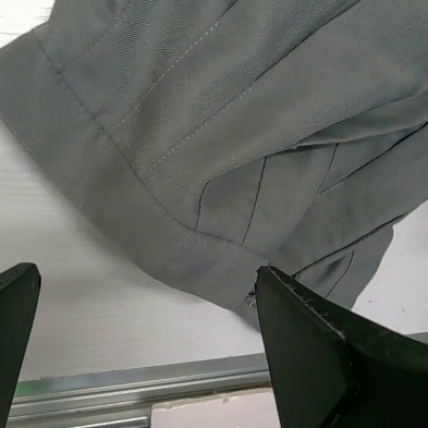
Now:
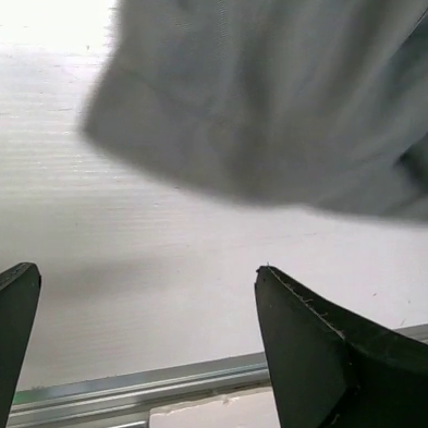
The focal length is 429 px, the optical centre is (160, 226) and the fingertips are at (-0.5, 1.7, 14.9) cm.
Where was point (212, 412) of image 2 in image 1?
[213, 410]
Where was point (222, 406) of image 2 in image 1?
[222, 405]
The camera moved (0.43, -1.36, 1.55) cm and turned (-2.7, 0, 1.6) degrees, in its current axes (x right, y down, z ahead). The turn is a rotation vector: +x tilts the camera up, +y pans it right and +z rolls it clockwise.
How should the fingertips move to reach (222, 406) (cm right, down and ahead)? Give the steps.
Match in image 1: (222, 405)
Lens distortion: small
Corrected for the turn = (222, 405) rotated by (2.7, 0, -1.6) degrees = (225, 380)
Disparity in y = 380 − 406 = -26 px
Pixels from centre = 380 − 226 = 154 px
Depth = (focal length × move down − pixels from centre × move ahead) ÷ disparity = (429 × (-1.36) − 154 × 1.55) ÷ (-26) = (-583.44 − 238.7) ÷ (-26) = -822.14 ÷ (-26) = 31.6 cm
Right of the camera = (x − centre x) × depth ÷ focal length = (222 − 160) × 31.6 ÷ 429 = 4.6 cm
Down from the camera = (y − centre y) × depth ÷ focal length = (406 − 226) × 31.6 ÷ 429 = 13.3 cm
Offset = (right, down, depth) − fingertips = (4.6, 13.3, 31.6) − (-0.5, 1.7, 14.9) = (5.1, 11.6, 16.7) cm
Would closing now pinch that exact spot? no
